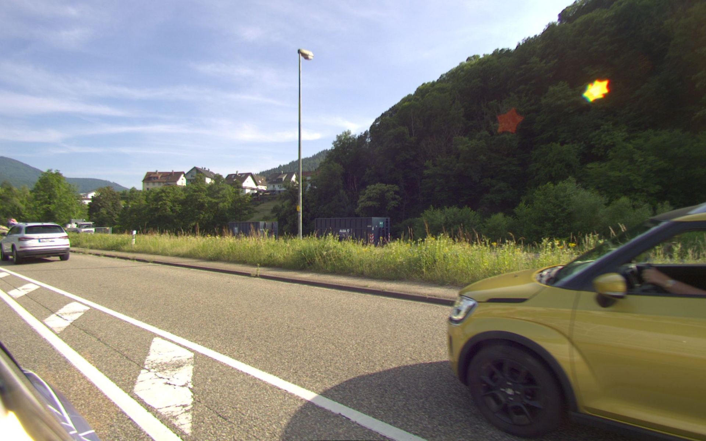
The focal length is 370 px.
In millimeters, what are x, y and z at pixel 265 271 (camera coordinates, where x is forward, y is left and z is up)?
(10447, 2333, -1444)

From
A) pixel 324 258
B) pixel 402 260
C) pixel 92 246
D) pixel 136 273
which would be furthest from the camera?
pixel 92 246

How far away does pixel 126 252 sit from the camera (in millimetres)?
19417

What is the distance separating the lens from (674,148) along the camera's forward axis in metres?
58.0

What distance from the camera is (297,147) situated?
14264 mm

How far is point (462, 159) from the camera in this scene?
7614cm

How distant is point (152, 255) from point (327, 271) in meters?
11.5

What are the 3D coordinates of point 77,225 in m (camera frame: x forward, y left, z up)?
(73.00, 53.76, -1.16)

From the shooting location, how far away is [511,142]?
254 ft

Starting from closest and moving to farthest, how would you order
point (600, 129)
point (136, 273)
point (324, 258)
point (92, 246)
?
point (324, 258) < point (136, 273) < point (92, 246) < point (600, 129)

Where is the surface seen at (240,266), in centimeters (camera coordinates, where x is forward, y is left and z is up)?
(1190, 348, -149)

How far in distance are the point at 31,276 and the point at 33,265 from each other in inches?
194

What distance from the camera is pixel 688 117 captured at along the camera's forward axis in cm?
6730

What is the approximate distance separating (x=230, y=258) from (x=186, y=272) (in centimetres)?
223

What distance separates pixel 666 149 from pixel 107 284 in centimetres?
7732

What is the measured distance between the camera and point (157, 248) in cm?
1790

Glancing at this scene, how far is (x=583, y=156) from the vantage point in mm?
76659

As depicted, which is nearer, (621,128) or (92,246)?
(92,246)

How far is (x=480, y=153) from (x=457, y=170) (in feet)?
18.9

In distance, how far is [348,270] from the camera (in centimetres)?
957

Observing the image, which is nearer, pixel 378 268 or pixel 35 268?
pixel 378 268

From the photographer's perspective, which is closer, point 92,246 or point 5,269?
point 5,269

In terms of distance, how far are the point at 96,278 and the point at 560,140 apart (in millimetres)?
81725
